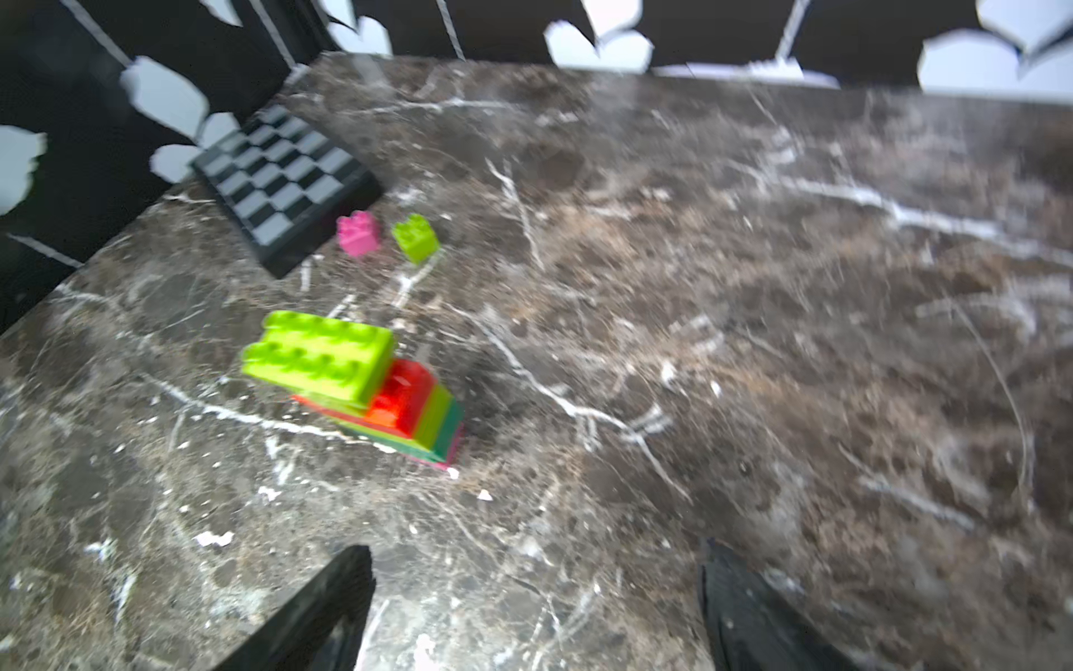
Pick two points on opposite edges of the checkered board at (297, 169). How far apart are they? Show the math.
Real size ≈ 13.5 cm
Opposite edges: (235, 220), (332, 141)
Apparent size = √((332 − 235)² + (220 − 141)²) = 125 px
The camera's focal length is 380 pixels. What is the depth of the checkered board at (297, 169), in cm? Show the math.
Depth = focal length × real size ÷ apparent size = 380 × 13.5 ÷ 125 = 41.0 cm
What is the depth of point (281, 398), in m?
0.316
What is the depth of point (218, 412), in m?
0.324
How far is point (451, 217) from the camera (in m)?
0.380
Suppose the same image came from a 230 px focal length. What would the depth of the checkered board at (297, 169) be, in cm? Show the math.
Depth = focal length × real size ÷ apparent size = 230 × 13.5 ÷ 125 = 24.8 cm
